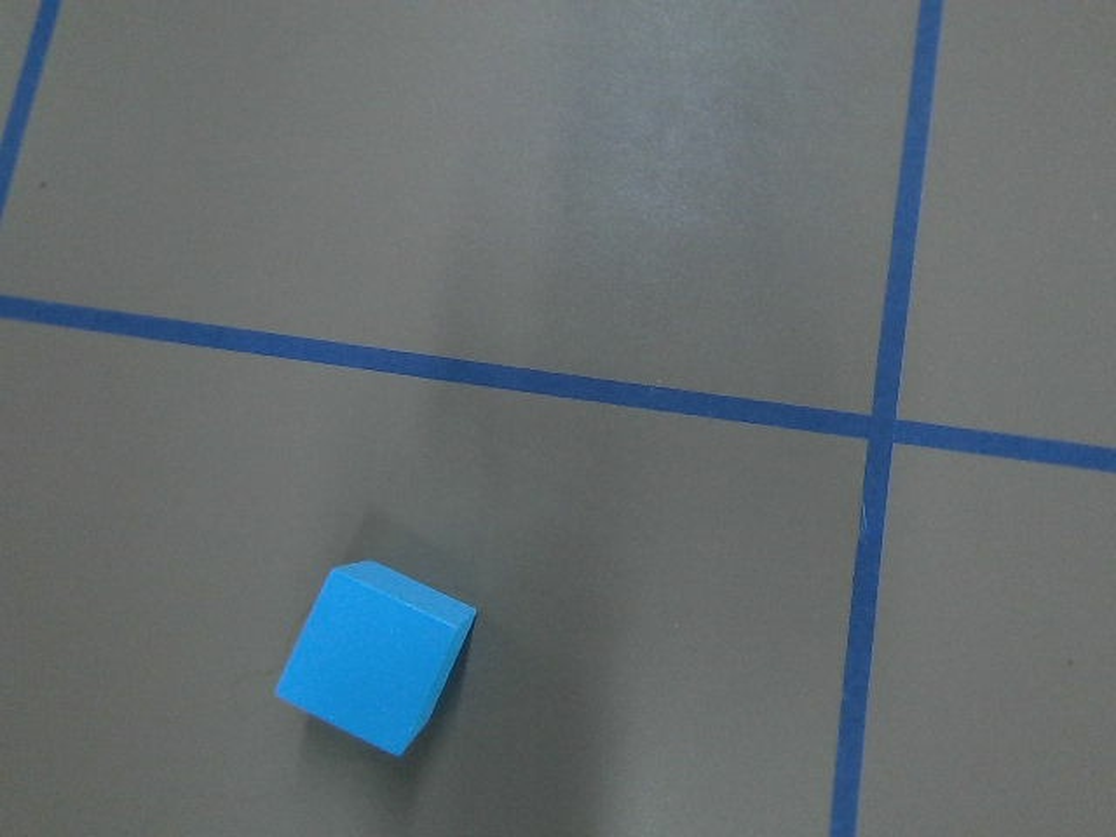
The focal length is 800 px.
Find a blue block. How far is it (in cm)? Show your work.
Pixel: (374, 654)
Edge pixels: (341, 727), (410, 579)
Size in the image = √((410 − 341)² + (727 − 579)²) = 163 px
Physical size ≈ 5.8 cm
Depth = focal length × physical size ÷ size in the image = 800 × 5.8 ÷ 163 = 28.5 cm
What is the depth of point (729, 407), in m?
0.339
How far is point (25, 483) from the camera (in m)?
0.347
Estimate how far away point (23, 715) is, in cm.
33.6
